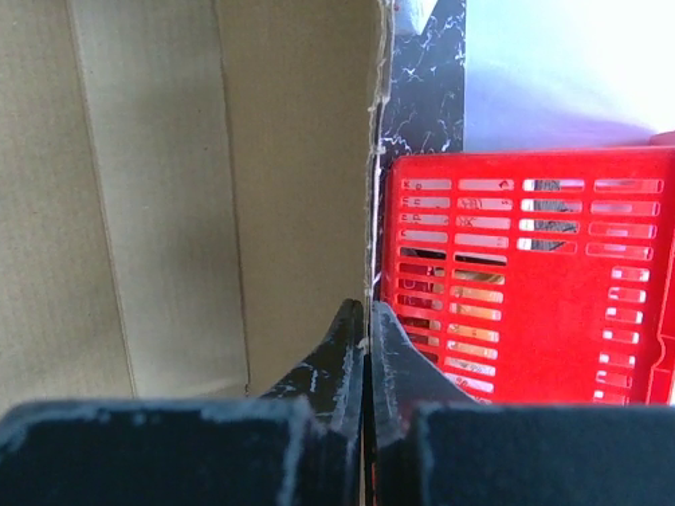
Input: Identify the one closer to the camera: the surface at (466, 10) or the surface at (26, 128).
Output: The surface at (26, 128)
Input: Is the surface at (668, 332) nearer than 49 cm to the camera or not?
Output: Yes
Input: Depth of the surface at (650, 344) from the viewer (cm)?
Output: 34.8 cm
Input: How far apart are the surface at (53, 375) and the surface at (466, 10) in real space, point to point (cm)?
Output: 59.4 cm
